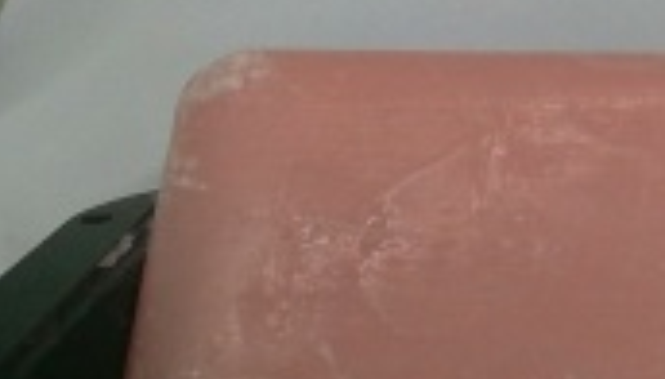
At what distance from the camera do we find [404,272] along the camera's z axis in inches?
2.85

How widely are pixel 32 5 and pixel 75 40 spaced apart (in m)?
0.01

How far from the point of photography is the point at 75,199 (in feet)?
0.38

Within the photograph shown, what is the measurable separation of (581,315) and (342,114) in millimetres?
29

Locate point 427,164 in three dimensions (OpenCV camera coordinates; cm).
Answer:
(0.9, -0.2, 7.7)

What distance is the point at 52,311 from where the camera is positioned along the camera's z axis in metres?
0.07

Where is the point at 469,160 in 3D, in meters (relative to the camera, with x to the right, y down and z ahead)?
(0.013, -0.003, 0.077)

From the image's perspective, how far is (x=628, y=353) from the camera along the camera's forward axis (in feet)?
0.22

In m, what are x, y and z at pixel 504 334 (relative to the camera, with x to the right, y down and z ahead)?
(0.014, 0.012, 0.069)

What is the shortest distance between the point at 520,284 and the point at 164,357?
0.100 feet

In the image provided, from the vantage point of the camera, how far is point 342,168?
78mm

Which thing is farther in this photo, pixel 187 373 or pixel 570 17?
pixel 570 17

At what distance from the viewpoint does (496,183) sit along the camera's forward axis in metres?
0.07

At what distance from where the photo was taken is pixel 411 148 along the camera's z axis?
78mm

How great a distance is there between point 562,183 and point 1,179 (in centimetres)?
7.9

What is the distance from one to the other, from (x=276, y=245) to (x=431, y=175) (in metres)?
0.01

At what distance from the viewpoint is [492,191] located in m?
0.07

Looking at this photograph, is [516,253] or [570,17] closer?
[516,253]

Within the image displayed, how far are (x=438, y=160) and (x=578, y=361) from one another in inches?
0.87

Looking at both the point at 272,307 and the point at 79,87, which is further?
the point at 79,87

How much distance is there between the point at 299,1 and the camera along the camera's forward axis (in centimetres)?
12.9
